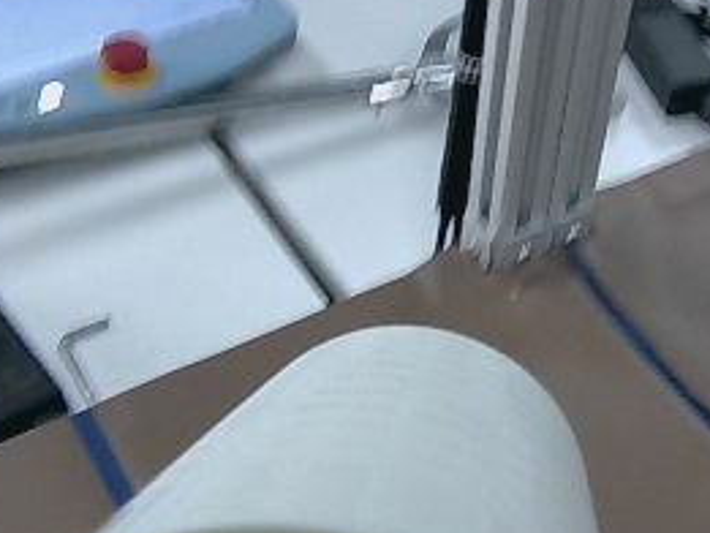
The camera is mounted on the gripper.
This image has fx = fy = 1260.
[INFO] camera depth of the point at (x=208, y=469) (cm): 15.4
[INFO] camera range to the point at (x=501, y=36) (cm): 55.3
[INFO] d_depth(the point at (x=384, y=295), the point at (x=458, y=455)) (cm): 47.6
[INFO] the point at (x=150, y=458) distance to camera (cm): 56.2
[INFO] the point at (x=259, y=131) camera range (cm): 85.1
